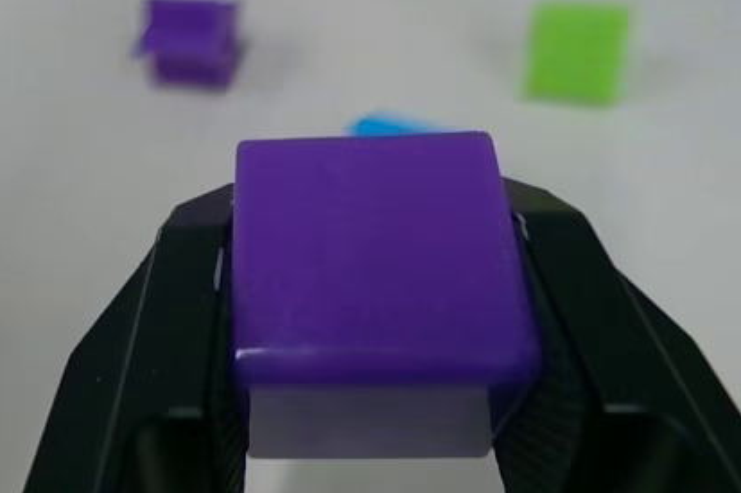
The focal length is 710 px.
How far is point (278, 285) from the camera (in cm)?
6.9
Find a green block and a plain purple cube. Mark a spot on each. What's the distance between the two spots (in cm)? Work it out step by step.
Green block: at (576, 36), depth ≈ 22.6 cm
Plain purple cube: at (388, 341), depth ≈ 6.5 cm
Difference in the image plane ≈ 10.0 cm
Depth difference = 22.6 − 6.5 = 16.1 cm
Straight-line distance = √(difference in the image plane² + depth difference²) = √(10.0² + 16.1²) = 19.0 cm
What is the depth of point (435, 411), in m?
0.070
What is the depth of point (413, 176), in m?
0.076
